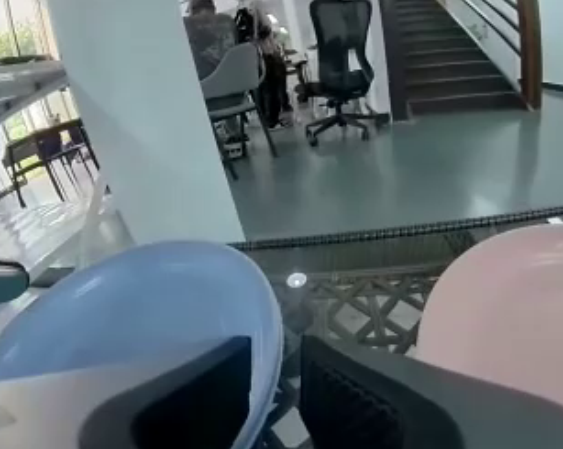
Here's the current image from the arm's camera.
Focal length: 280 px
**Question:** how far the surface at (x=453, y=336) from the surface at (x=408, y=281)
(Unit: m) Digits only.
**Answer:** 0.096

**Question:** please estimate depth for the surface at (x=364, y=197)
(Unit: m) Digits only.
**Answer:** 1.228

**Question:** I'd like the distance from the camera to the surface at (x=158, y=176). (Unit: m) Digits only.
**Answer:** 0.616

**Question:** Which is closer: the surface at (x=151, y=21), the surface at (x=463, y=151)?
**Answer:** surface at (x=151, y=21)

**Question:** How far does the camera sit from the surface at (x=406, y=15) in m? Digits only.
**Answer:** 2.940

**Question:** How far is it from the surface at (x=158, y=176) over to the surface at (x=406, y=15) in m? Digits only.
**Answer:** 4.053

